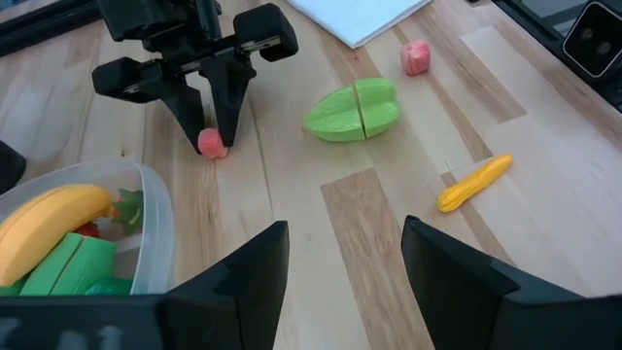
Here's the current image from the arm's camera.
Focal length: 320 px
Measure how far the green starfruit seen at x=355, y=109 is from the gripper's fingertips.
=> 0.155 metres
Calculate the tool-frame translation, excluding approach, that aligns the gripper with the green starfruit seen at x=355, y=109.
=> 0.021 metres right; 0.022 metres up
